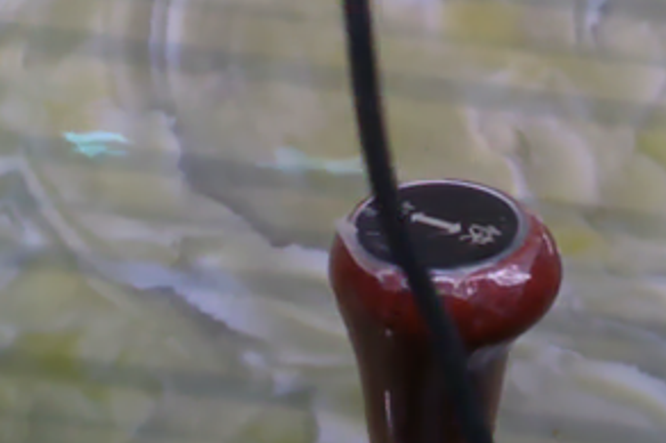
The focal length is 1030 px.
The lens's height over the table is 38 cm.
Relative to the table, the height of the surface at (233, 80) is 0 cm.
